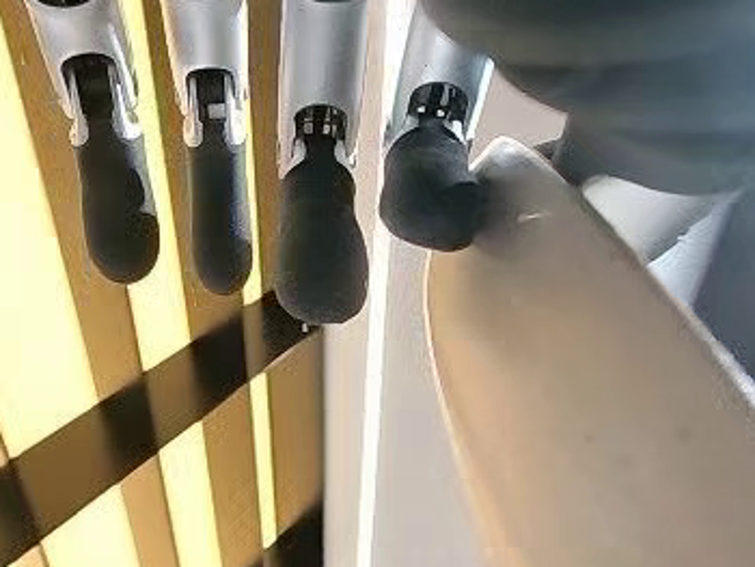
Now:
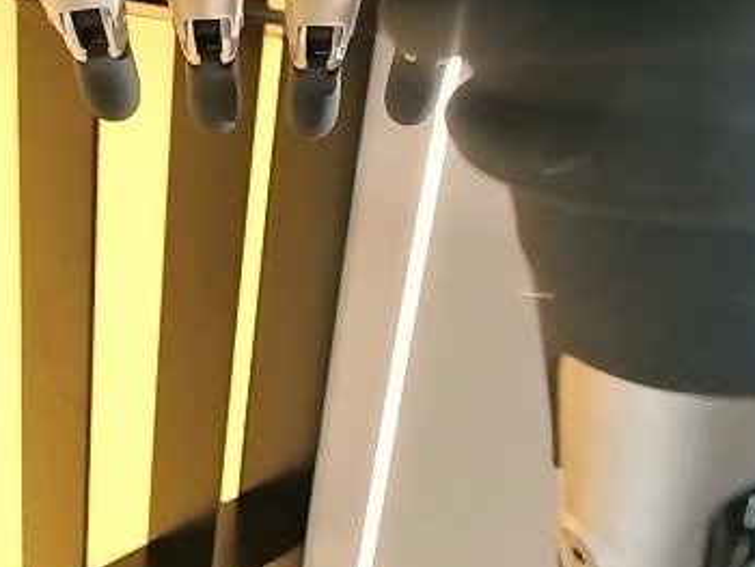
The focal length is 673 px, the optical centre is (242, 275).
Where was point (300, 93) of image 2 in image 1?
moved
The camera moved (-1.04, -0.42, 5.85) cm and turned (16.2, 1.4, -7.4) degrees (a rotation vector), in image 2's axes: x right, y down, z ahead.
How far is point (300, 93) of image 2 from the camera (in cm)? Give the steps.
Same point in image 1: it moved, so can't triangulate
Depth by eye ≈ 19.5 cm
